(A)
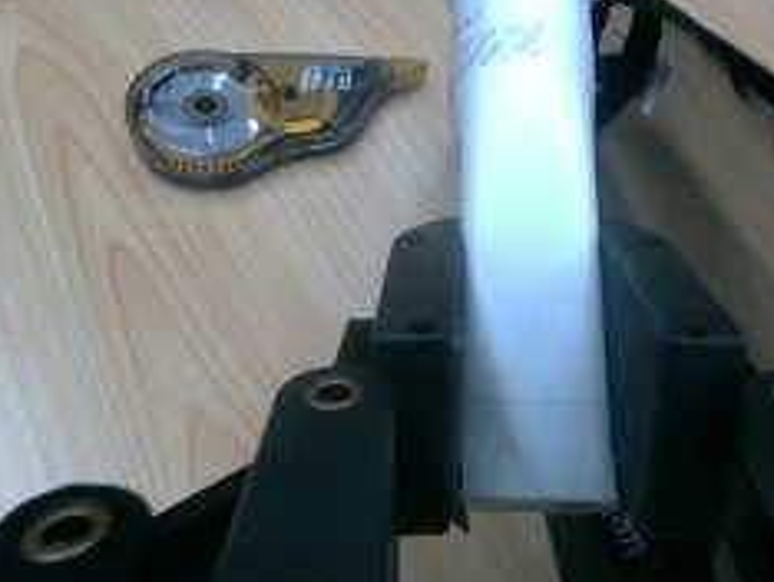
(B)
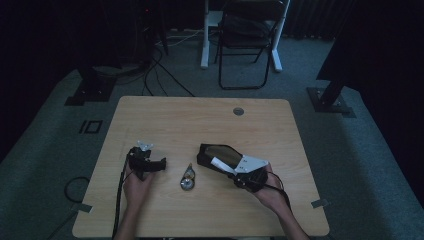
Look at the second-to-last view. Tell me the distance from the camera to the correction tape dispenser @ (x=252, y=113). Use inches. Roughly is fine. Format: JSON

{"result_in": 9}

